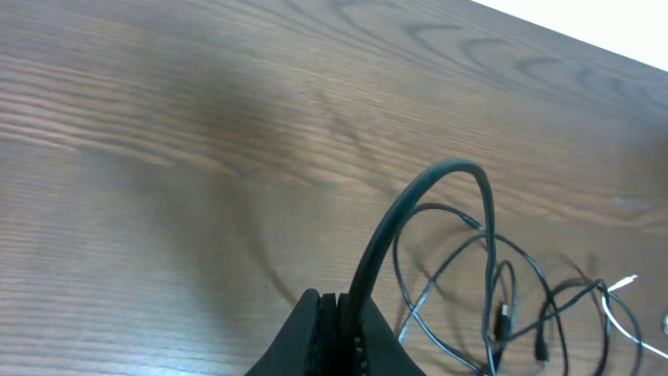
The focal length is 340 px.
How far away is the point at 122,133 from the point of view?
1.019ft

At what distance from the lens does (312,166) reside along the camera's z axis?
36.5cm

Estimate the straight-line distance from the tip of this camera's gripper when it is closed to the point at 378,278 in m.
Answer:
0.27

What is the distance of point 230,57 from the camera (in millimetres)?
370

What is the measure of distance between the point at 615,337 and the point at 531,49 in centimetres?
44.4

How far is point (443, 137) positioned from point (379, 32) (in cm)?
16.5

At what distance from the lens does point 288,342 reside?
0.211 feet

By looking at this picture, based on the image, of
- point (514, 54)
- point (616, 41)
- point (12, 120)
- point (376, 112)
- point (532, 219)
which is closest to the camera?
point (12, 120)

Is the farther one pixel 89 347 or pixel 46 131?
pixel 46 131

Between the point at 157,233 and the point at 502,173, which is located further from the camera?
the point at 502,173

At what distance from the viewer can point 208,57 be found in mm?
361

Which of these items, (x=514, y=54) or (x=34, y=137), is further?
(x=514, y=54)

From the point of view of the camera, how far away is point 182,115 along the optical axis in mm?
334

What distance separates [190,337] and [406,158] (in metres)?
0.29

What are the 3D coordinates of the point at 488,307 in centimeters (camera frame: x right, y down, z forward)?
(17.4, 13.6, 38.5)

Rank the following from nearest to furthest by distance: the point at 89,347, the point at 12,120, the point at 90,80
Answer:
1. the point at 89,347
2. the point at 12,120
3. the point at 90,80

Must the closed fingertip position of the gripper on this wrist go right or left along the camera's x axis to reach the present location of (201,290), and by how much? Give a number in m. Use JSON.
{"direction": "left", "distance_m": 0.116}

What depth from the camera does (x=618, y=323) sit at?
1.456 ft

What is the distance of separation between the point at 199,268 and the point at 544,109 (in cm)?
53.5

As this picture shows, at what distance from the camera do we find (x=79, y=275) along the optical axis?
268mm

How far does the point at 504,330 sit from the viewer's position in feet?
1.25

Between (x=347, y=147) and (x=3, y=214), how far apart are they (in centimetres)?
30.7

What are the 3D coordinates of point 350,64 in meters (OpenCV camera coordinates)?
(0.017, -0.155, 0.422)

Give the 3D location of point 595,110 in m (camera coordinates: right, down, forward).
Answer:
(0.439, -0.133, 0.569)

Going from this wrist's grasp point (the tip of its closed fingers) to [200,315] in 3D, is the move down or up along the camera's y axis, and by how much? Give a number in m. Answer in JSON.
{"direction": "down", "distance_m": 0.075}

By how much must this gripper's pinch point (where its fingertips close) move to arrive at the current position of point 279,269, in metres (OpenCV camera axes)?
(-0.053, 0.043, 0.226)

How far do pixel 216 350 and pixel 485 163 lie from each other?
15.00 inches
